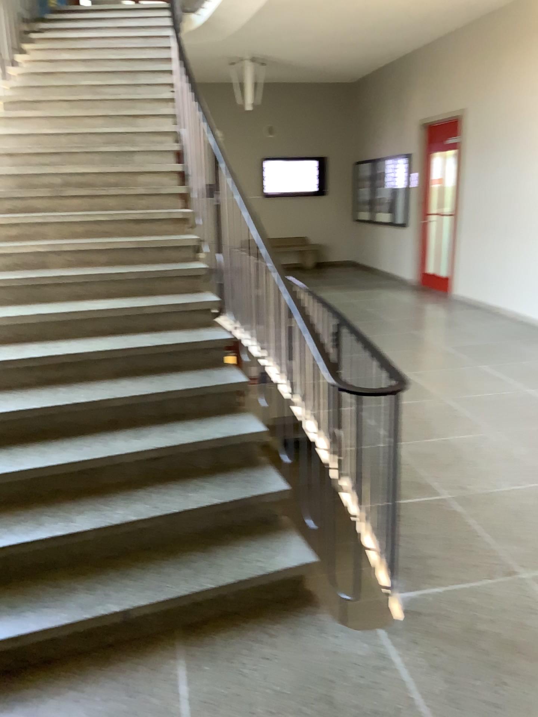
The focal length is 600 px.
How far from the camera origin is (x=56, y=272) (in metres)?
3.68

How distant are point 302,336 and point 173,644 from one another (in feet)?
4.09

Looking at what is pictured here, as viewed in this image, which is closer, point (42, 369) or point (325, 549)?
point (325, 549)

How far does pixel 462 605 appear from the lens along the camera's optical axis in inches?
89.1

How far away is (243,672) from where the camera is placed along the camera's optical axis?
6.54 feet

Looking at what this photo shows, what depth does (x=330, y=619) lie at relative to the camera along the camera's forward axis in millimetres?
2195

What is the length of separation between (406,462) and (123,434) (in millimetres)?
1598

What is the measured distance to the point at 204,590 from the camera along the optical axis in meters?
2.20

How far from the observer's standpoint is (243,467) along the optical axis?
2.74 metres

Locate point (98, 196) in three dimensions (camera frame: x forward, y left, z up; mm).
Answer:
(4289, 1217, 1108)

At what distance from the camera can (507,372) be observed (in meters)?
4.91

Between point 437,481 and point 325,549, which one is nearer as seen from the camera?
point 325,549

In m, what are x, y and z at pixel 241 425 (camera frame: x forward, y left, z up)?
(2.88, 0.13, -0.36)

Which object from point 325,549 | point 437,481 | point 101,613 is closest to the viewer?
point 101,613

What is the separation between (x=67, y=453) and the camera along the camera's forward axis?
2643 millimetres

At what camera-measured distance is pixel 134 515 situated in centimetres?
239

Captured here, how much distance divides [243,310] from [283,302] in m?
0.66

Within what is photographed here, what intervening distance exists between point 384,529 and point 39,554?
4.34 feet

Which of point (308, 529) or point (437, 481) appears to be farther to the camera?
point (437, 481)

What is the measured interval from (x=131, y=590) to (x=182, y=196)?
2832 mm

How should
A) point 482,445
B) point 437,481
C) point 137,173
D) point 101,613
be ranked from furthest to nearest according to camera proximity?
point 137,173 → point 482,445 → point 437,481 → point 101,613

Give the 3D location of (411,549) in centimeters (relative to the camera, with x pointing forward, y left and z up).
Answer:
(261, -63, -87)

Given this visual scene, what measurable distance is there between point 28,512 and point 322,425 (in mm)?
1253
